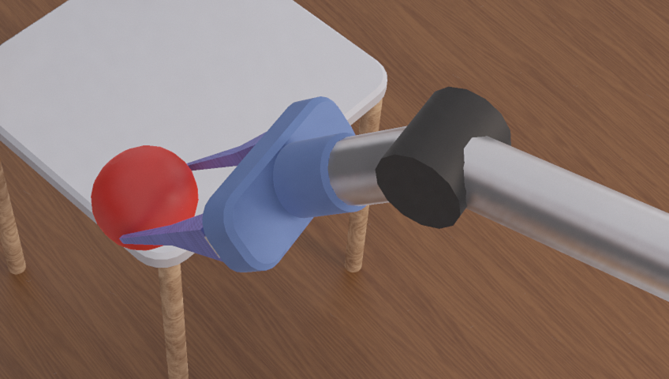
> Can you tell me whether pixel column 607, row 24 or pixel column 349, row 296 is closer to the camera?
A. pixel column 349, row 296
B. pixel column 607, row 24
A
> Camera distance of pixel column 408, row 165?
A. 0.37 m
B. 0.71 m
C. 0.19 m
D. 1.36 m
B
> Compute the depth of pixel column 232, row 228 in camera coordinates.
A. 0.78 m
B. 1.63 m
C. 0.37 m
A
